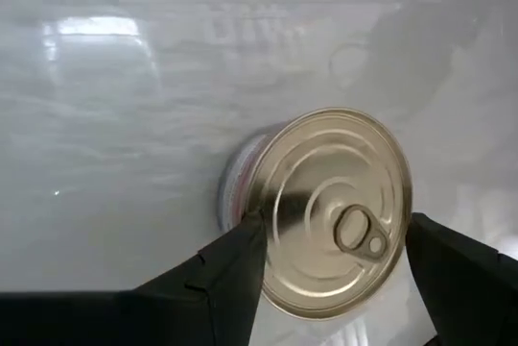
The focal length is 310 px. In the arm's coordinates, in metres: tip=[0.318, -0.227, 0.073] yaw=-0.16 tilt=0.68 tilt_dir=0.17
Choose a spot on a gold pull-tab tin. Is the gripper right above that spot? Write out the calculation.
Gold pull-tab tin: at (326, 211)
Spot straight below the gripper: (320, 224)
Error right in the picture ~ 0.003 m
Error up in the picture ~ 0.005 m
Picture right, in the arm's axes = (cos(yaw), sin(yaw)) = (cos(-0.16), sin(-0.16)) = (0.987, -0.159)
Picture up, in the arm's axes = (-sin(yaw), cos(yaw)) = (0.159, 0.987)
Move = error right * picture right + error up * picture up = 0.003 * (0.987, -0.159) + 0.005 * (0.159, 0.987) = (0.004, 0.004) m
New position = tip + move = (0.318, -0.227) + (0.004, 0.004) = (0.322, -0.223) m
Distance to move = sqrt(0.004**2 + 0.004**2) = 0.006 m
Lined up (within 0.02 m)? 0.006 < 0.02, so yes
